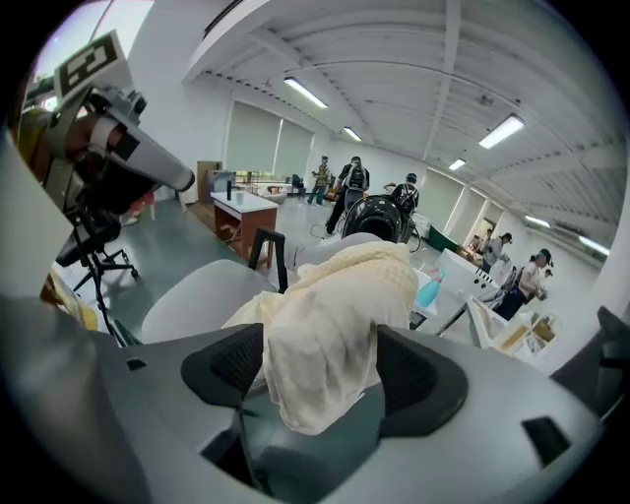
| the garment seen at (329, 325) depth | 0.10 meters |
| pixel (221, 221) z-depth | 1.44 meters |
